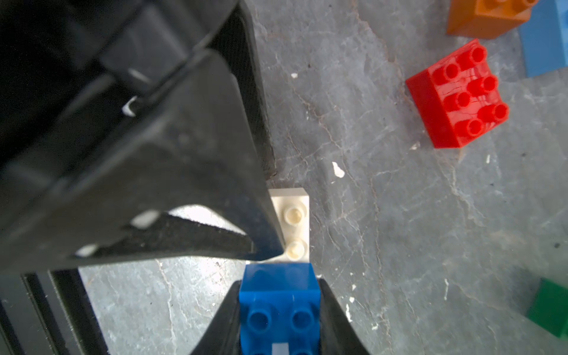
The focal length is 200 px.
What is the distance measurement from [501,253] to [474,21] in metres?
0.15

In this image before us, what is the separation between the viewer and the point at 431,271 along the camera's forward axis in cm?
14.4

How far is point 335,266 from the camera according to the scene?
0.14 m

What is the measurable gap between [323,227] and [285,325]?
7.1 cm

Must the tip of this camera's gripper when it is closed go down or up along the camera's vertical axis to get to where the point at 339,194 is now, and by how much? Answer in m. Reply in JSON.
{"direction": "up", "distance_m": 0.040}

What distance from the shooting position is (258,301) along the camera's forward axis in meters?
0.08

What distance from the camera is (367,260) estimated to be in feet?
0.46

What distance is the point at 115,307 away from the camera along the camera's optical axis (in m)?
0.14

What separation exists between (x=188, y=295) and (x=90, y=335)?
7.5cm

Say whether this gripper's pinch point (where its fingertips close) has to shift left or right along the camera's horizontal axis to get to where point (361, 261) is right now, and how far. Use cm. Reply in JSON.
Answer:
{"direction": "right", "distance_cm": 5.8}

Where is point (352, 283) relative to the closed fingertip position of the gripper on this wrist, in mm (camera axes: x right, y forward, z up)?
(52, 47, -20)

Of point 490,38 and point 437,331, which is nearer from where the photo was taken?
point 490,38

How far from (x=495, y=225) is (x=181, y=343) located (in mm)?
239

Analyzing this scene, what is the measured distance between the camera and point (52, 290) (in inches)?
5.28

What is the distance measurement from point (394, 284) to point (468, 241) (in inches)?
2.36

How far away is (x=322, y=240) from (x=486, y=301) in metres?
0.13

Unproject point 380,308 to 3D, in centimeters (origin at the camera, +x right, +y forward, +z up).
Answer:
(7.5, 14.5, -9.0)

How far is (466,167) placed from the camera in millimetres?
137

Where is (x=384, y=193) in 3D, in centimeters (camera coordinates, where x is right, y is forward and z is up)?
(7.3, 13.7, -1.1)

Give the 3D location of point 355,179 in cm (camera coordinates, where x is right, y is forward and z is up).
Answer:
(5.2, 13.5, -0.2)

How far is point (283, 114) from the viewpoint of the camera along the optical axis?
0.424ft

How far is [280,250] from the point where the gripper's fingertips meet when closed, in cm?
2.3

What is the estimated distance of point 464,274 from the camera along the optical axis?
0.14 m
